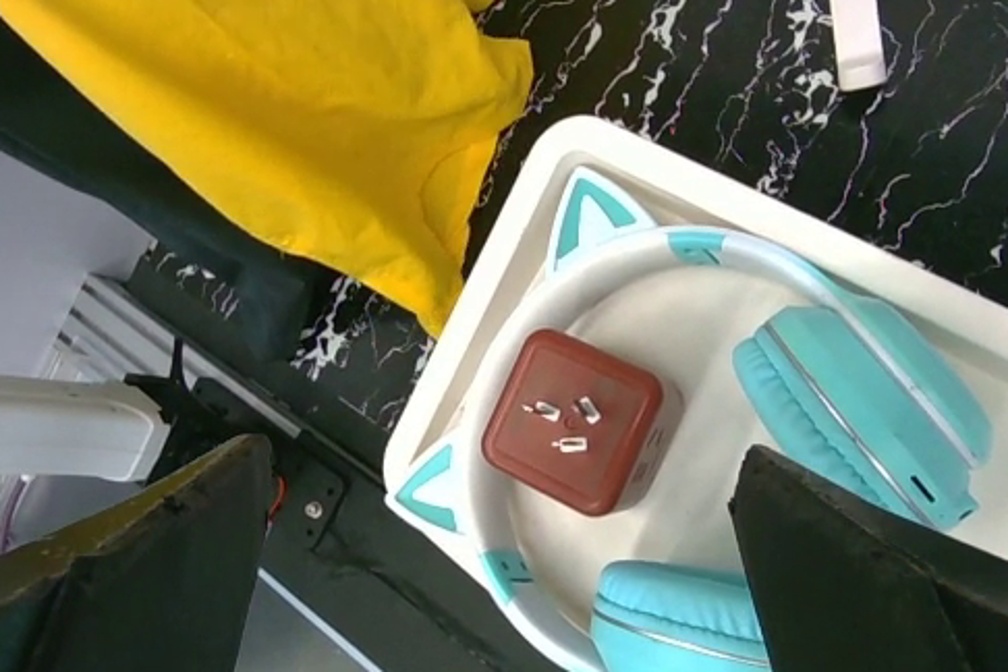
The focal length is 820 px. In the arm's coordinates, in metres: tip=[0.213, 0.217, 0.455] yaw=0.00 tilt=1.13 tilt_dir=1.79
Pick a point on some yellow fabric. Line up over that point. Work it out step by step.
Yellow fabric: pixel (258, 3)
Going straight down, the gripper lands at: (712, 494)
Error right in the image ≈ -0.248 m
Error up in the image ≈ 0.296 m
Image right, in the arm's axes = (cos(yaw), sin(yaw)) = (cos(0.00), sin(0.00)) = (1.000, 0.000)
Image up, in the arm's axes = (-sin(yaw), cos(yaw)) = (0.000, 1.000)
Move = error right × image right + error up × image up = -0.248 × (1.000, 0.000) + 0.296 × (0.000, 1.000) = (-0.248, 0.296) m
Goal = tip + move = (0.213, 0.217) + (-0.248, 0.296) = (-0.035, 0.513) m
Distance to move = √((-0.248)² + 0.296²) = 0.386 m
Already lined up (within 0.02 m)? 0.386 ≥ 0.02, so no
